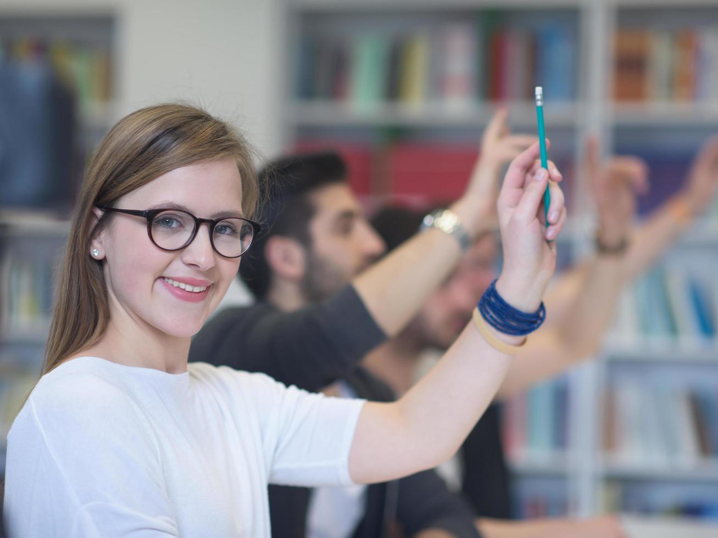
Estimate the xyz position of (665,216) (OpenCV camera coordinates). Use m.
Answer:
(0.86, -0.15, 2.37)

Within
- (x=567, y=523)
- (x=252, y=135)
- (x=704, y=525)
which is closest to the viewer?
(x=252, y=135)

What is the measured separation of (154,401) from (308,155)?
1.06 m

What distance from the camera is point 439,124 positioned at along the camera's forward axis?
3730 millimetres

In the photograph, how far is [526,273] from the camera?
1012 millimetres

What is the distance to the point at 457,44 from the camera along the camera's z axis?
3574 mm

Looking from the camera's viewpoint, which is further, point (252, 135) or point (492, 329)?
point (252, 135)

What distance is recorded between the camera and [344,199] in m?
1.96

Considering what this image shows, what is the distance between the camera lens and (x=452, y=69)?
3588mm

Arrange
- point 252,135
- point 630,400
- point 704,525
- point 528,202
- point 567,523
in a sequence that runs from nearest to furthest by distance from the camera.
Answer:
point 528,202 < point 252,135 < point 567,523 < point 704,525 < point 630,400

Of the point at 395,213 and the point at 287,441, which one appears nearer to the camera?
the point at 287,441

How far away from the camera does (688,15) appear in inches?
145

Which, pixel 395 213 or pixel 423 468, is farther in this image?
pixel 395 213

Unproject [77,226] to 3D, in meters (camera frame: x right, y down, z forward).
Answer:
(-0.33, -0.05, 0.98)

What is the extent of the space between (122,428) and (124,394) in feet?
0.16

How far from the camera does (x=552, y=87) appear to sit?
350cm

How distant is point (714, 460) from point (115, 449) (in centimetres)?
307

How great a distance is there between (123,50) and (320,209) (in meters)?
2.06

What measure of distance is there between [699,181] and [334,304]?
1.43 m

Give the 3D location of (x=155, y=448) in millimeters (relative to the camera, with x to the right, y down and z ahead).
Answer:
(-218, 193, 906)

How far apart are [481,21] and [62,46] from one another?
1.86m

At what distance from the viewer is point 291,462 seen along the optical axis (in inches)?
44.0

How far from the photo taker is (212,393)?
1.07 m
